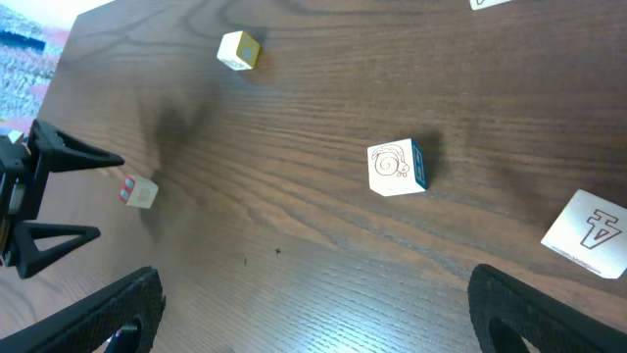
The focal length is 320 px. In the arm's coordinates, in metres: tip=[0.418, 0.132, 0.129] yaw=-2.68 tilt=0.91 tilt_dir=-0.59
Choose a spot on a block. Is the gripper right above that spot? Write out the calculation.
Block: at (397, 176)
Going straight down, the gripper lands at: (425, 286)
Error right in the image ~ -0.002 m
Error up in the image ~ 0.067 m
Image right, in the arm's axes = (cos(yaw), sin(yaw)) = (cos(-2.68), sin(-2.68)) = (-0.895, -0.445)
Image up, in the arm's axes = (-sin(yaw), cos(yaw)) = (0.445, -0.895)
Move = error right * image right + error up * image up = -0.002 * (-0.895, -0.445) + 0.067 * (0.445, -0.895) = (0.032, -0.059) m
Target = tip + move = (0.418, 0.132) + (0.032, -0.059) = (0.450, 0.073) m
Length of the move = sqrt(0.032**2 + (-0.059)**2) = 0.067 m
Lined up (within 0.02 m)? 0.067 >= 0.02, so no
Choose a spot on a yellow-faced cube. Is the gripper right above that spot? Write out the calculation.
Yellow-faced cube: at (238, 52)
Going straight down, the gripper lands at: (425, 286)
Error right in the image ~ -0.160 m
Error up in the image ~ 0.233 m
Image right, in the arm's axes = (cos(yaw), sin(yaw)) = (cos(-2.68), sin(-2.68)) = (-0.895, -0.445)
Image up, in the arm's axes = (-sin(yaw), cos(yaw)) = (0.445, -0.895)
Move = error right * image right + error up * image up = -0.160 * (-0.895, -0.445) + 0.233 * (0.445, -0.895) = (0.247, -0.137) m
Target = tip + move = (0.418, 0.132) + (0.247, -0.137) = (0.665, -0.005) m
Length of the move = sqrt(0.247**2 + (-0.137)**2) = 0.282 m
Lined up (within 0.02 m)? 0.282 >= 0.02, so no
